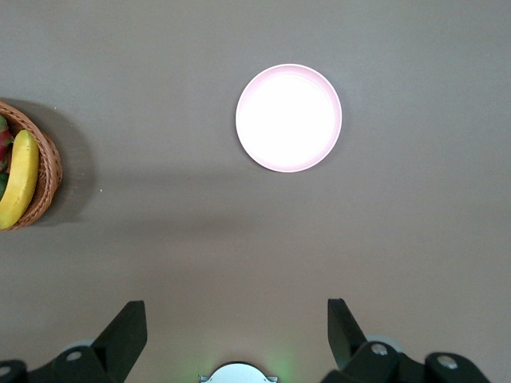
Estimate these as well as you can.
Were the green fruit @ (4, 177) exchanged with an item placed at the very middle of the picture, in which direction, left or right, would the green fruit @ (4, 177) be carried?
Answer: right
Turned upside down by a half turn, would the image show the dragon fruit @ (5, 137) in its right half?
Answer: yes
Of two statements, 'the dragon fruit @ (5, 137) is left of the centre' and 'the dragon fruit @ (5, 137) is right of the centre', which is true, the first or the second?
Answer: the first
